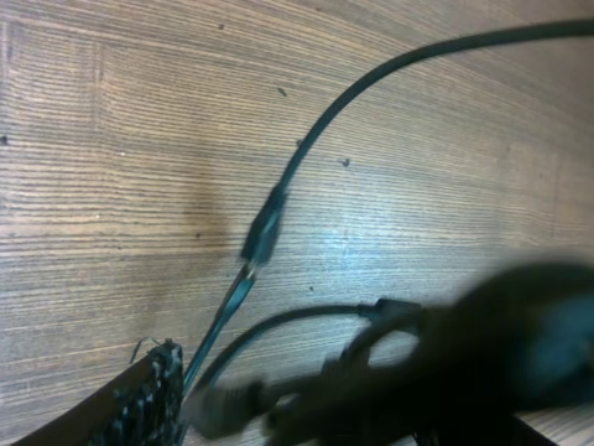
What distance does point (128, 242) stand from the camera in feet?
0.659

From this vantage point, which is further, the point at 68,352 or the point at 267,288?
the point at 267,288

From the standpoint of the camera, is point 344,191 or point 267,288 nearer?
point 267,288

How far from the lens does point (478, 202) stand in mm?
352

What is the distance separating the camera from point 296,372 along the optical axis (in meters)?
0.256

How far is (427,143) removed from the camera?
12.41 inches

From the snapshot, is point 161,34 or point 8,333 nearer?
point 8,333

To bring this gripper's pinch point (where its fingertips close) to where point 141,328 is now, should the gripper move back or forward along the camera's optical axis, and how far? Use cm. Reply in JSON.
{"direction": "forward", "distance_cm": 11.0}

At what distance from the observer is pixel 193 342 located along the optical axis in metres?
0.220

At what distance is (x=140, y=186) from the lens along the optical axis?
0.203 m

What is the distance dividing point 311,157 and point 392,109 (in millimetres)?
83

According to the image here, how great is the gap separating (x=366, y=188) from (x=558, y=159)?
0.908 ft

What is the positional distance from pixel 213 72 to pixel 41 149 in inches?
3.72

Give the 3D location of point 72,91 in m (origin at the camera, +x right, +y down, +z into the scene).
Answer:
(-0.104, -0.061, 0.186)

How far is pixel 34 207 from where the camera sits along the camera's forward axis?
0.180 m

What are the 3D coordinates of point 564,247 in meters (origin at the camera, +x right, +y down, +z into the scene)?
(0.297, 0.027, 0.438)

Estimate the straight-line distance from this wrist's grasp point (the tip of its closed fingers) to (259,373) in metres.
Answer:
0.159

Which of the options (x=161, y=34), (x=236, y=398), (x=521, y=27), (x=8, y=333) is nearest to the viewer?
(x=8, y=333)

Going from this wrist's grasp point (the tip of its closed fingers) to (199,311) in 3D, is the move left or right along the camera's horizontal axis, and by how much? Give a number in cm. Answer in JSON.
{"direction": "left", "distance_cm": 5.4}

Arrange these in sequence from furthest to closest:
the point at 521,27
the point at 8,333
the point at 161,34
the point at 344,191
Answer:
the point at 521,27, the point at 344,191, the point at 161,34, the point at 8,333

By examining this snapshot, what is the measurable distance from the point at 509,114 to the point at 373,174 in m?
0.182

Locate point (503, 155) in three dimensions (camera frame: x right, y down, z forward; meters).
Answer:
(0.192, -0.063, 0.370)

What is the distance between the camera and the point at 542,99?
404 millimetres

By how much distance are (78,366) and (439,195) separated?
0.273 m

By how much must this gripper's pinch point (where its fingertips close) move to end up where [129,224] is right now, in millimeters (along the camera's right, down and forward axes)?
(-84, -33, 106)

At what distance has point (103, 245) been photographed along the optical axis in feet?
0.640

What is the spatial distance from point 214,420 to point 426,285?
7.35 inches
